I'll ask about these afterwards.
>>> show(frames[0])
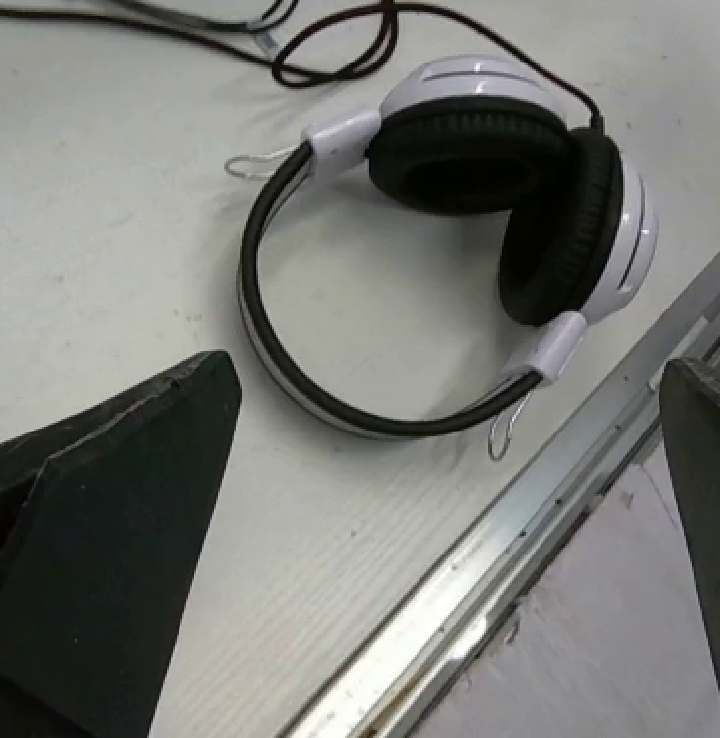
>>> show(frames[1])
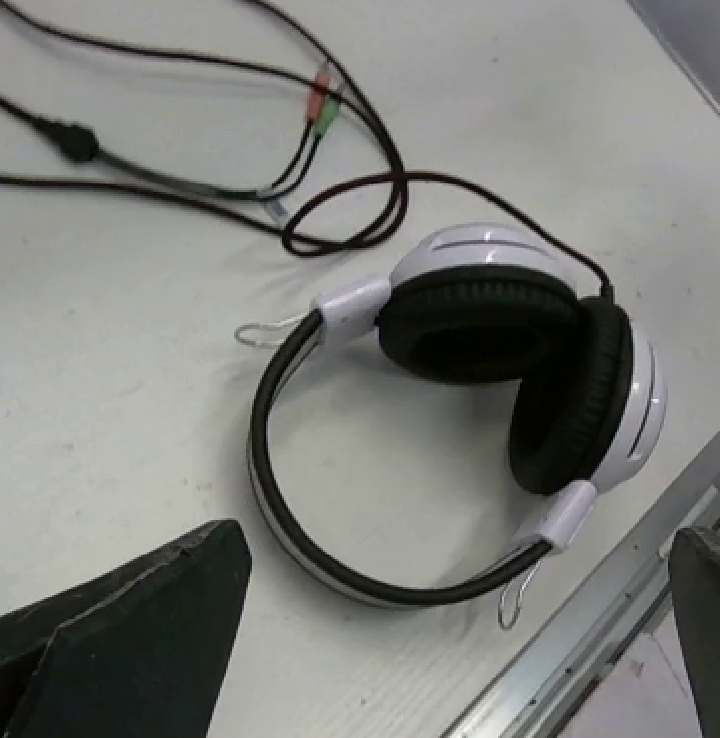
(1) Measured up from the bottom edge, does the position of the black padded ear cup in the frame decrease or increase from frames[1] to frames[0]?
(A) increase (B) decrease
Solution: A
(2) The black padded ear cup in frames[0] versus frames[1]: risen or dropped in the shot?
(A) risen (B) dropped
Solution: A
